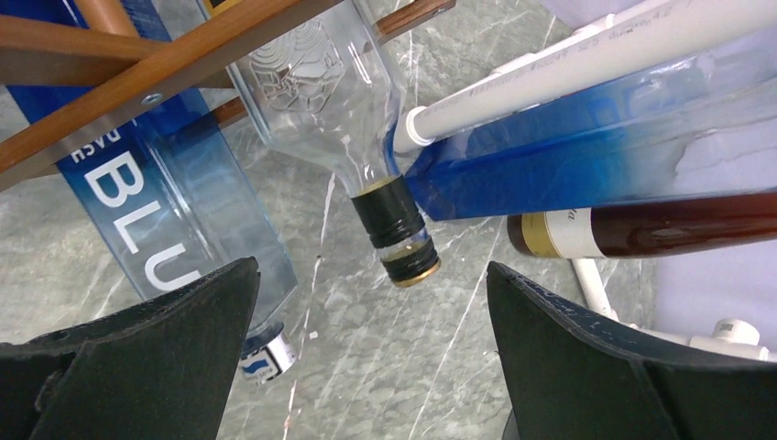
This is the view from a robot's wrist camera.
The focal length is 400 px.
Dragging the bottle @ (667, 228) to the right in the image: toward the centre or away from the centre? away from the centre
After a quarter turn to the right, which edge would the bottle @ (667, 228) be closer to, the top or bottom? bottom
